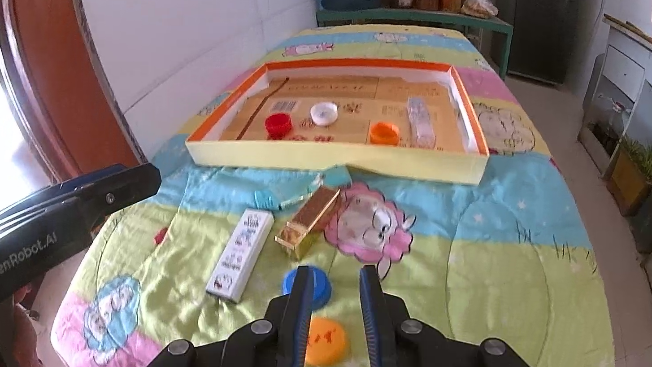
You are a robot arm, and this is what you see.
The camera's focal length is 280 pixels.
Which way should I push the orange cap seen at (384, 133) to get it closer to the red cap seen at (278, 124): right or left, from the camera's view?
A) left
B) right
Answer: A
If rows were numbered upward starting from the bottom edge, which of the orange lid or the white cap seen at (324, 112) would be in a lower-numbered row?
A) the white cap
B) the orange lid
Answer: B
